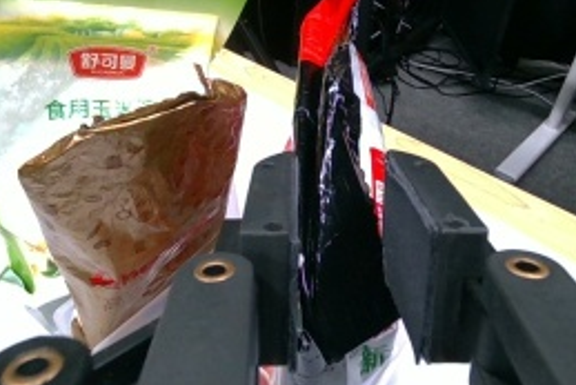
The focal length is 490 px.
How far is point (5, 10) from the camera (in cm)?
21.9
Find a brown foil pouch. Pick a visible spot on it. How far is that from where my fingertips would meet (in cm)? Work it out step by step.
Where the fingertips would meet: pixel (337, 186), depth ≈ 11.2 cm
Brown foil pouch: pixel (127, 181), depth ≈ 16.9 cm
Ahead = object depth - fingertip depth = 16.9 - 11.2 = 5.7 cm
Right of the fingertips ≈ -6.9 cm
Down from the fingertips ≈ 0.2 cm
Distance = sqrt(ahead^2 + right^2 + down^2) = sqrt(5.7^2 + (-6.9)^2 + 0.2^2) = 9.0 cm
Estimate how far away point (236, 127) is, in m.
0.21
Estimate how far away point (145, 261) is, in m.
0.20
